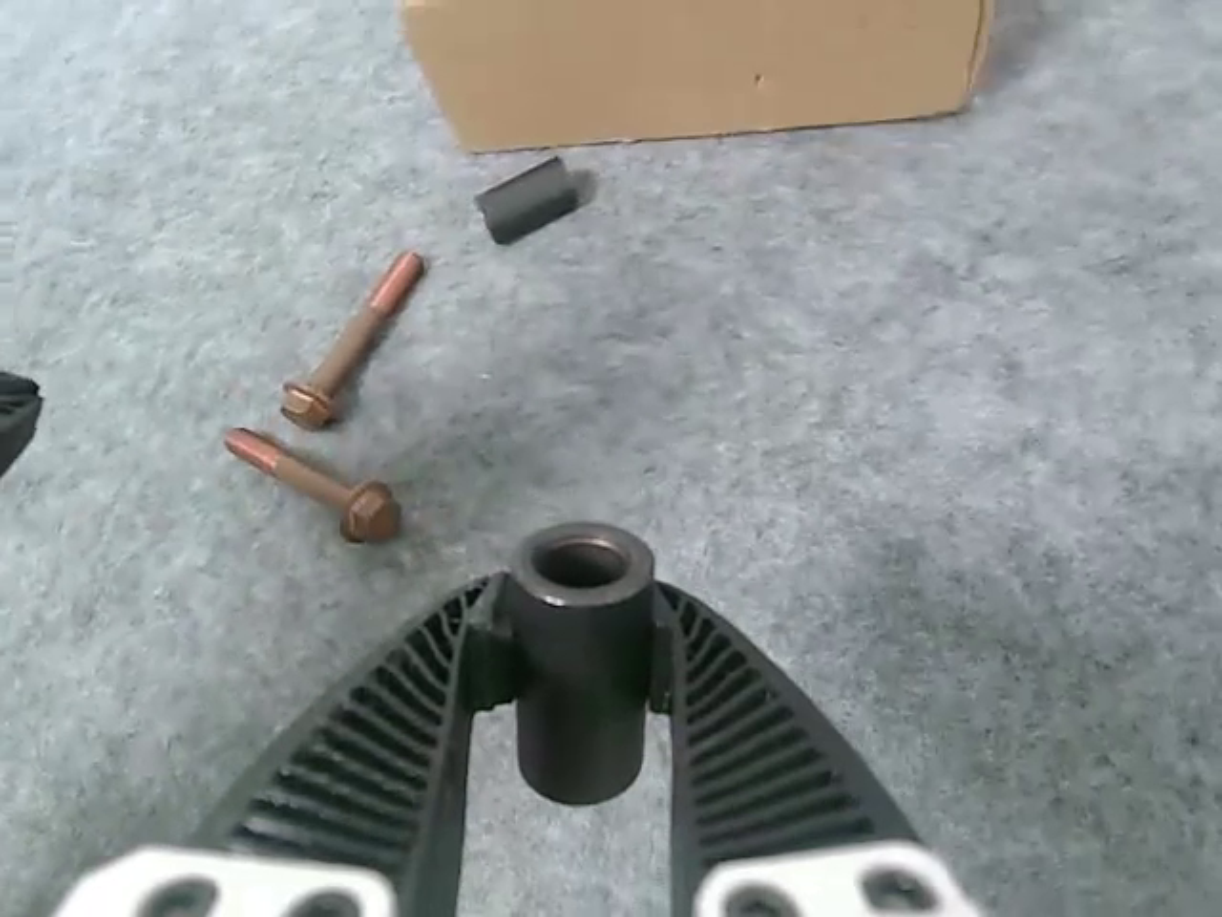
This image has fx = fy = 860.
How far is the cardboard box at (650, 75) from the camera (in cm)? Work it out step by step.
True size ≈ 18.6 cm
Endpoints: (426, 75), (976, 75)
Size in the image = 976 - 426 = 550 px
Distance = focal length · true size / size in the image = 860 · 18.6 / 550 = 29.1 cm
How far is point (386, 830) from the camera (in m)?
0.082
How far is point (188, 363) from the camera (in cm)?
31.9
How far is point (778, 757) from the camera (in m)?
0.092
